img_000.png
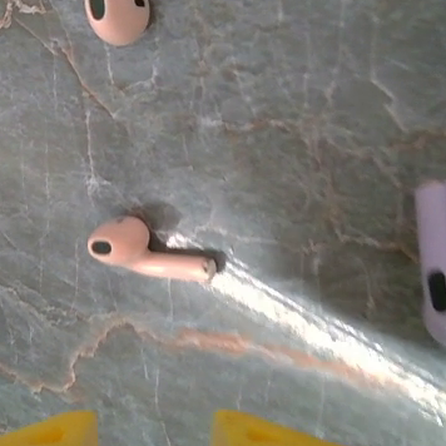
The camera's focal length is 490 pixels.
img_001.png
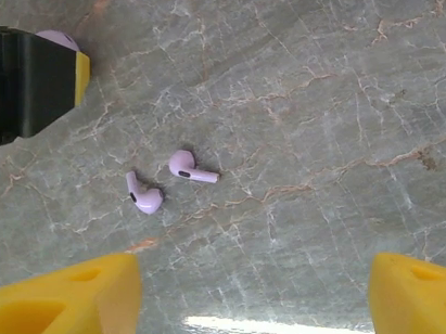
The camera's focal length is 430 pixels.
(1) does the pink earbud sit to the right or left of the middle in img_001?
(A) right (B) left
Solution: B
